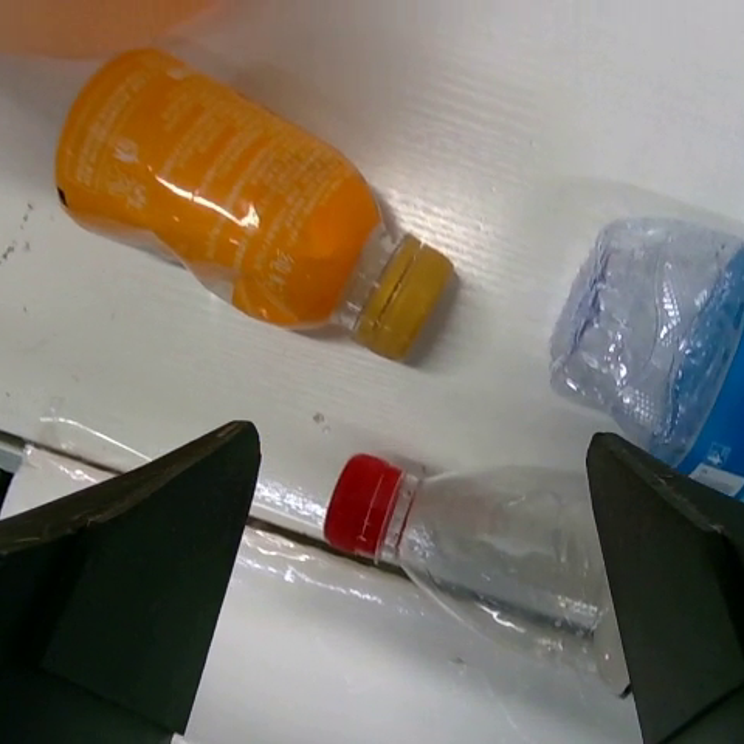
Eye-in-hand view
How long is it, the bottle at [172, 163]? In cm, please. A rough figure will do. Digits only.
12
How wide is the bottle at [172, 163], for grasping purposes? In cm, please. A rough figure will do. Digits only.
6
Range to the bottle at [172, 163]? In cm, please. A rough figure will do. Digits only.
17
